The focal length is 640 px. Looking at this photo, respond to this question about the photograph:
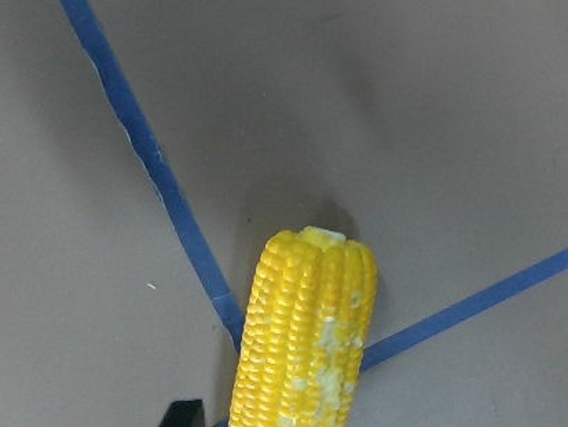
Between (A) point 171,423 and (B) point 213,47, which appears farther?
(B) point 213,47

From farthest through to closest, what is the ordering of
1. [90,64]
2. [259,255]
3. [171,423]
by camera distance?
[259,255] → [90,64] → [171,423]

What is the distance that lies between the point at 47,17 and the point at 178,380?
16.8cm

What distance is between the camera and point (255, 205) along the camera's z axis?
0.956ft

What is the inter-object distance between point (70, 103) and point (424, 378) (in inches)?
8.12

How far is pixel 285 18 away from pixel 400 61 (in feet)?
0.18

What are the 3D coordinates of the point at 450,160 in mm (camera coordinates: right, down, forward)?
(78, -25, 295)

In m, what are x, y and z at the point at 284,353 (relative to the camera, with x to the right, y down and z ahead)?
(0.000, 0.055, 0.258)

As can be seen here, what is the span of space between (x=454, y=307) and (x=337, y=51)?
13.5 cm

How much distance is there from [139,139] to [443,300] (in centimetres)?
16.0

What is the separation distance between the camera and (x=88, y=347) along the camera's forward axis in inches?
11.67

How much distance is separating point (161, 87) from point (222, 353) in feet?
0.40

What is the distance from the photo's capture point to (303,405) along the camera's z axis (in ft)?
0.85

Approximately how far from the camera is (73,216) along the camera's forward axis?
286mm

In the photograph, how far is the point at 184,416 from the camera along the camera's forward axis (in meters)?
0.14

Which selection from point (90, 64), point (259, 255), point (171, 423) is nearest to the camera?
point (171, 423)

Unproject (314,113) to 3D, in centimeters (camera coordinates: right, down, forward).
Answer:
(1.4, -4.5, 28.6)

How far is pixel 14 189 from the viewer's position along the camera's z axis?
282mm

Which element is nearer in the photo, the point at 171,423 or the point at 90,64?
the point at 171,423

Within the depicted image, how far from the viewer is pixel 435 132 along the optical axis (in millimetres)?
292

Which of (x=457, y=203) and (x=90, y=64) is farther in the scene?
(x=457, y=203)

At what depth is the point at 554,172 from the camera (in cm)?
30.0

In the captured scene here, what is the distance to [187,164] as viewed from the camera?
0.29 metres
